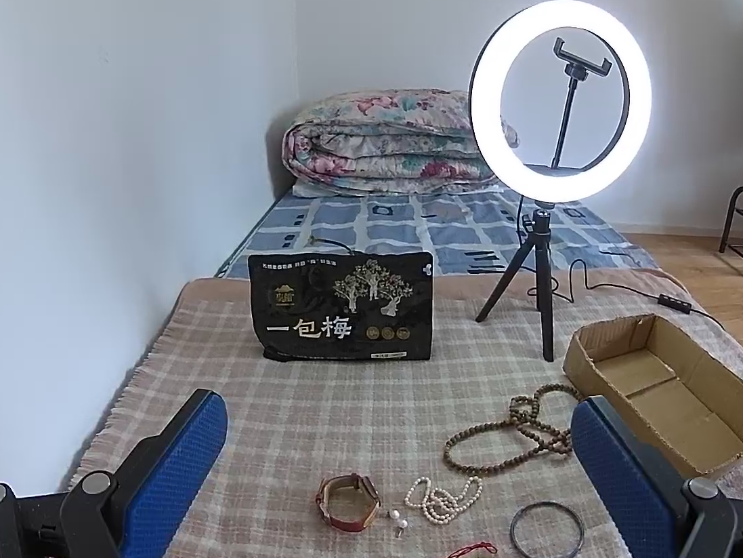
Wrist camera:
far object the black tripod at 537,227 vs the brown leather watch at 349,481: black tripod
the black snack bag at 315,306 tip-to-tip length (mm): 236
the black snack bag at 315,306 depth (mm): 534
